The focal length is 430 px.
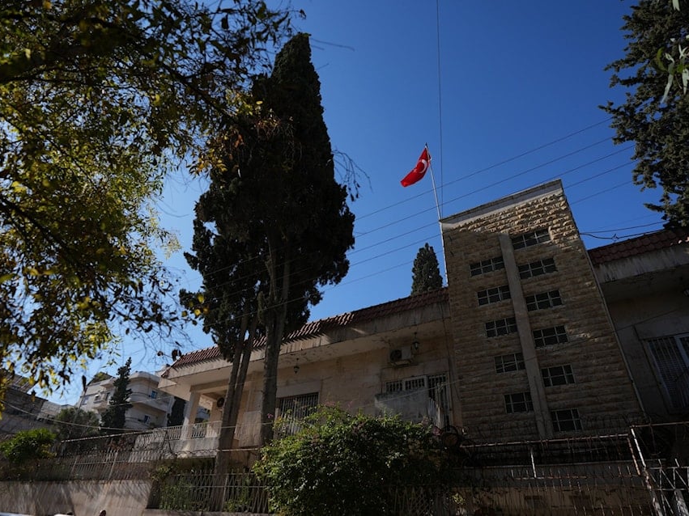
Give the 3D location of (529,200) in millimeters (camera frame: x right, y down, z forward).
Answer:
(6046, -1890, 13870)

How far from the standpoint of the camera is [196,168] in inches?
228

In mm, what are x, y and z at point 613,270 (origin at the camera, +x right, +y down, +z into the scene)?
(7636, 358, 11943)

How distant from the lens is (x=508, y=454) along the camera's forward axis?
10.3m

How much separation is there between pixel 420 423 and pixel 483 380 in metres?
2.64

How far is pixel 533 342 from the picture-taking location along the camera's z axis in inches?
466

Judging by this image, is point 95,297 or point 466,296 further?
point 466,296

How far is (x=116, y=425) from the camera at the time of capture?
123 feet

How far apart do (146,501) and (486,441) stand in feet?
33.4

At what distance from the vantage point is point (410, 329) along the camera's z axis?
47.7 feet

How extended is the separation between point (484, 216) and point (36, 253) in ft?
41.2

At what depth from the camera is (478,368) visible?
12.3 meters

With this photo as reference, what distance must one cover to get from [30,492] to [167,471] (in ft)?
26.4

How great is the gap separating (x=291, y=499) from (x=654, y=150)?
13.8 m

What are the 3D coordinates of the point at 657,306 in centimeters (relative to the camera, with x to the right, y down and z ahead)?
(925, 142, 1236)

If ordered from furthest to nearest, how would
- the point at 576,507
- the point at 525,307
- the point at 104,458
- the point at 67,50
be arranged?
the point at 104,458, the point at 525,307, the point at 576,507, the point at 67,50

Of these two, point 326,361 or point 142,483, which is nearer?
point 142,483

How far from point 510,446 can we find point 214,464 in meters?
9.33

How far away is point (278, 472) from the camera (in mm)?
9764

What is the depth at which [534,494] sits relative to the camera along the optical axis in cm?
886

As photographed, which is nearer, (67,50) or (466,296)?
(67,50)

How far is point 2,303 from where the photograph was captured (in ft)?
17.3

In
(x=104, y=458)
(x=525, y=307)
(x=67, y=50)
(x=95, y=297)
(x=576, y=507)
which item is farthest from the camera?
(x=104, y=458)
